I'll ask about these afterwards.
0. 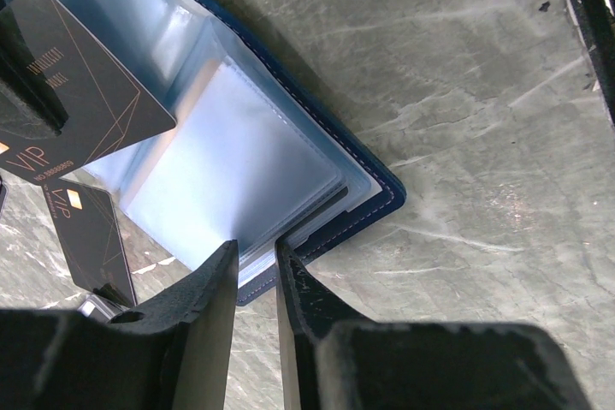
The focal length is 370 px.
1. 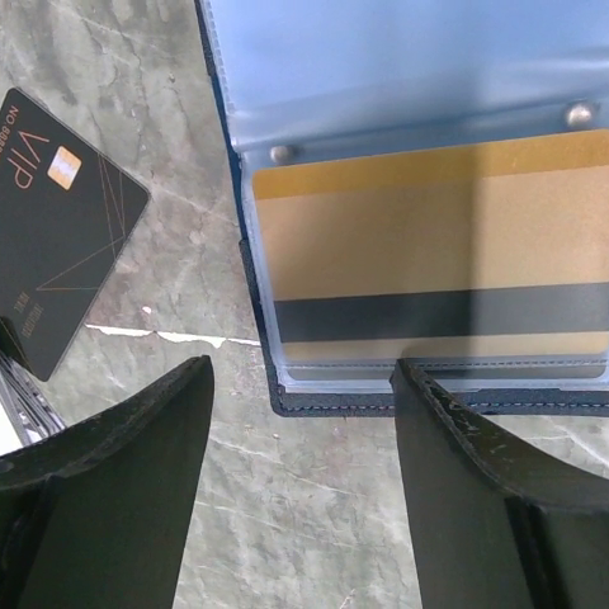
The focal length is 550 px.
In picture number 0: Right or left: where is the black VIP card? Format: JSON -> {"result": "left"}
